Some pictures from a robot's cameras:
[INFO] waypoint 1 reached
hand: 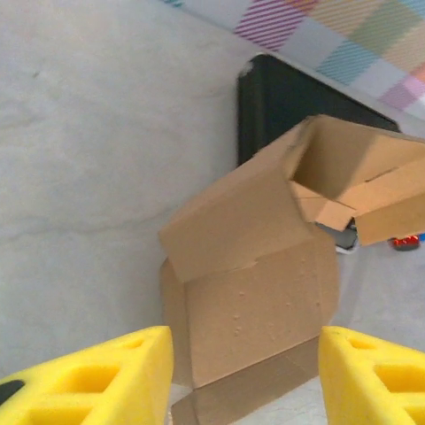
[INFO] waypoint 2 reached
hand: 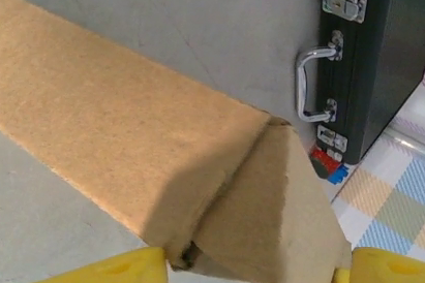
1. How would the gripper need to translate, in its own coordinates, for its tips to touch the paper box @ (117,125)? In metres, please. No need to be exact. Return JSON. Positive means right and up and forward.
{"right_m": -0.04, "up_m": 0.02, "forward_m": 0.03}
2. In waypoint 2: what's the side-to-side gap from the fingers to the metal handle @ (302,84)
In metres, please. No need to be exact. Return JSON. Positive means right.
{"right_m": 0.05}
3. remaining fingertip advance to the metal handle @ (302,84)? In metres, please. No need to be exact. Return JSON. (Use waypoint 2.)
{"value_m": 0.32}
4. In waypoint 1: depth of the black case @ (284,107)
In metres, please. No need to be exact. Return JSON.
{"value_m": 0.44}
